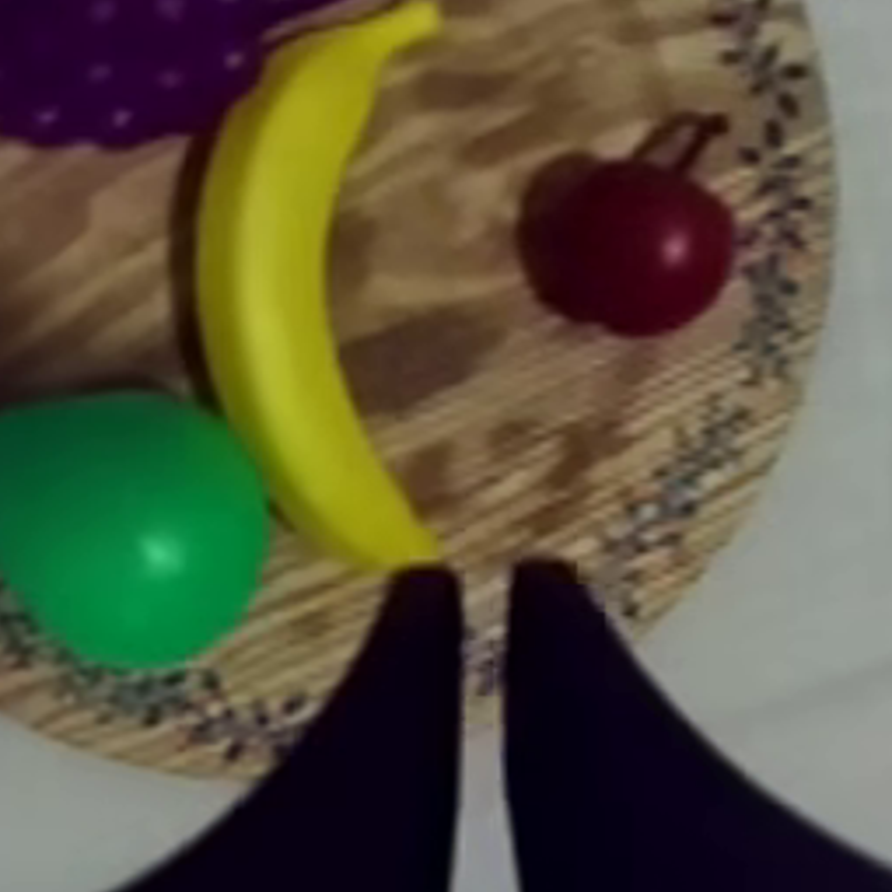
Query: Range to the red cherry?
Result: The range from the camera to the red cherry is 354 millimeters.
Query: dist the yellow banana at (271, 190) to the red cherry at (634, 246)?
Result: The Euclidean distance from the yellow banana at (271, 190) to the red cherry at (634, 246) measures 96 millimeters.
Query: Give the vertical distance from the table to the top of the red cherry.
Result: Measured up from the table, the highest point of the red cherry is at 53 millimeters.
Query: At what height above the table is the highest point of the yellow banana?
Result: Measured up from the table, the highest point of the yellow banana is at 41 millimeters.
